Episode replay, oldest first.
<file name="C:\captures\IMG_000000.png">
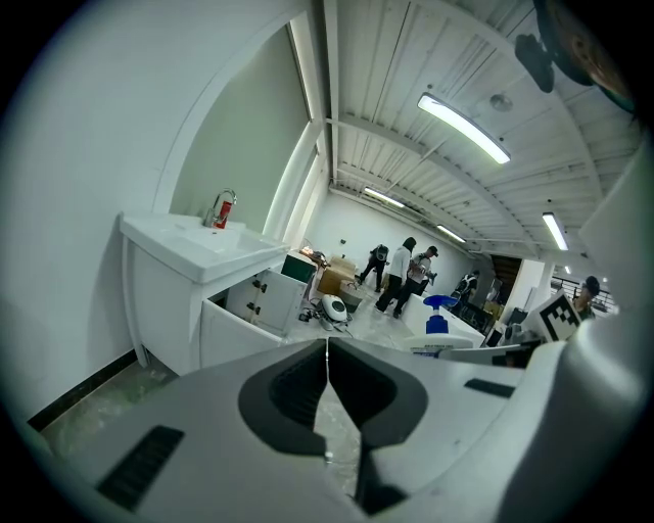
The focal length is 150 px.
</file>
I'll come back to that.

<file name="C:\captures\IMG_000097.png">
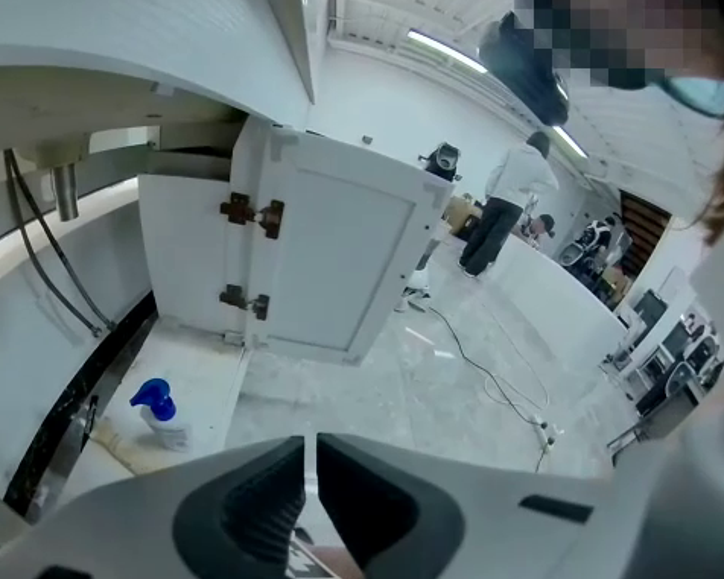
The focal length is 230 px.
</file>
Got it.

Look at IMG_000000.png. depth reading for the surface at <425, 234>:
13.2ft
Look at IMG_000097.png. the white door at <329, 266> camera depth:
1.3ft
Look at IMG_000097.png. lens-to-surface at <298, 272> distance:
1.3ft
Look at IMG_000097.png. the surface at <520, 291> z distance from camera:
7.5ft
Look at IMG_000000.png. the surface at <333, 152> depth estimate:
9.3ft
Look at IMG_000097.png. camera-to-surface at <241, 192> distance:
1.0ft
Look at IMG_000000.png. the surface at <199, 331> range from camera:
1.3ft
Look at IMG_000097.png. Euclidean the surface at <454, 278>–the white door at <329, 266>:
6.3ft
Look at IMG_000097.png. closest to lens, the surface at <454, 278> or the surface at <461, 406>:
The surface at <461, 406>
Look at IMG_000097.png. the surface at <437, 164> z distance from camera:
10.7ft
